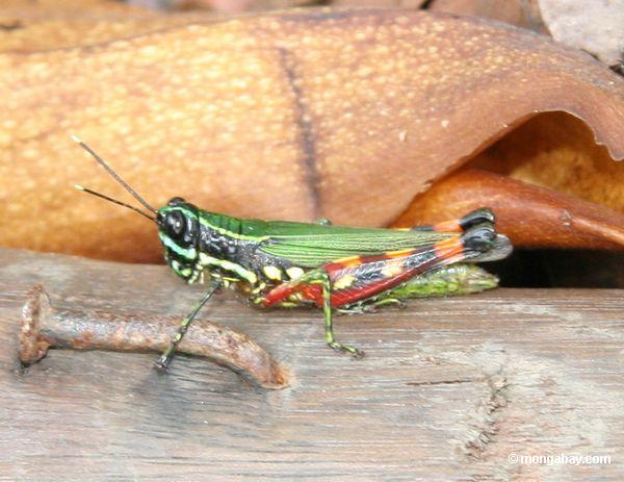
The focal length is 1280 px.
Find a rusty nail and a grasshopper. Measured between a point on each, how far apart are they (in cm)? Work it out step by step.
Rusty nail: at (139, 338), depth ≈ 11.4 cm
Grasshopper: at (317, 260), depth ≈ 13.1 cm
Offset across the image ≈ 1.7 cm
Depth offset = 13.1 − 11.4 = 1.7 cm
Distance = √(offset across the image² + depth offset²) = √(1.7² + 1.7²) = 2.4 cm
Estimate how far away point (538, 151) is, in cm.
14.5
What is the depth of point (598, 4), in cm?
13.8
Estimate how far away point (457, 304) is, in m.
0.126
